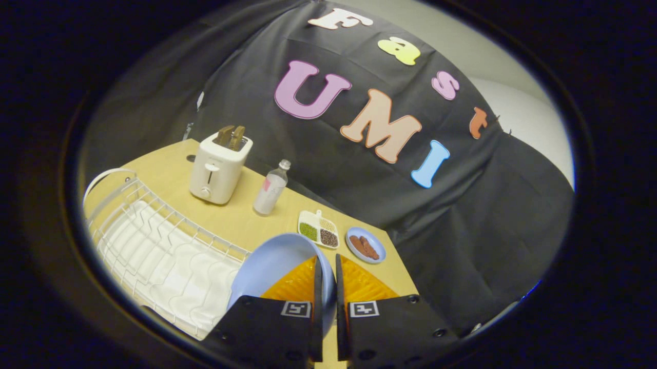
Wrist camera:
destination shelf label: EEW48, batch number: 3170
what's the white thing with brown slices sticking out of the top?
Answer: it's a toaster.
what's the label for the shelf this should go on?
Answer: the shelf label is EEW48.
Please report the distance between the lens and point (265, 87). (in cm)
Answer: 56.9cm
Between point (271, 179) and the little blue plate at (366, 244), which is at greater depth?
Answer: the little blue plate at (366, 244)
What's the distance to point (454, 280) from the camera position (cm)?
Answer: 65.4cm
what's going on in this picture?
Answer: a gripper with orange fingers is at a blue dish on a table with a toaster, a bottle, a dish rack and some small dishes, in front of a black cloth with colourful letters on it.
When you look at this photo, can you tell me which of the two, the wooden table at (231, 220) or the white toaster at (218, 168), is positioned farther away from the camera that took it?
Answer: the wooden table
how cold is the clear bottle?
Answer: can't tell from a photo.
